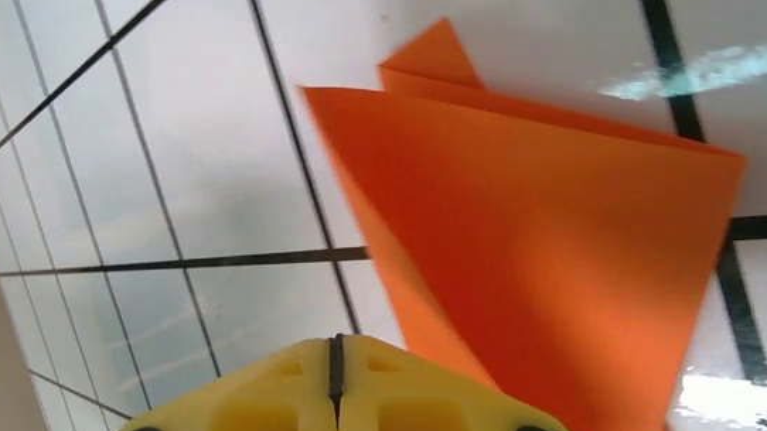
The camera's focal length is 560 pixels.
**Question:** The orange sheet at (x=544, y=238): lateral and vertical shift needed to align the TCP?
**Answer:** Right by 4 centimetres / up by 1 centimetre

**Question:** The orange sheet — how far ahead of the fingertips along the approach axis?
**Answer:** 3 centimetres

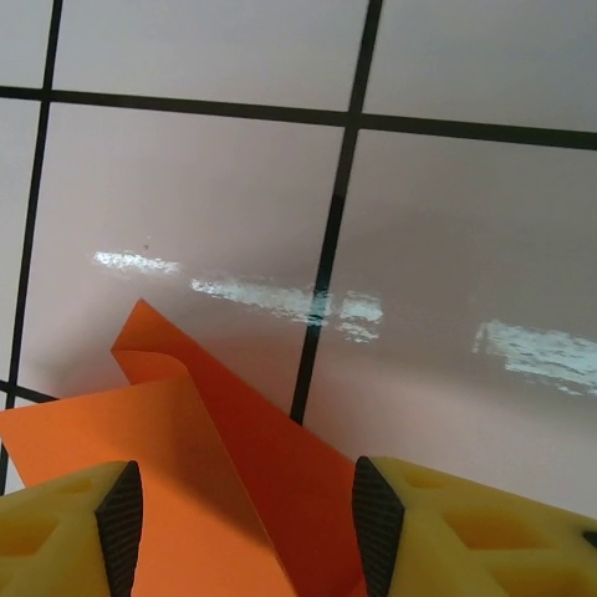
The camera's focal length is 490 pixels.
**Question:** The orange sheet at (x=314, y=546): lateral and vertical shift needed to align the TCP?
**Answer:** Right by 2 centimetres / down by 5 centimetres

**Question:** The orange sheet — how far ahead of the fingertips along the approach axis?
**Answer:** 2 centimetres

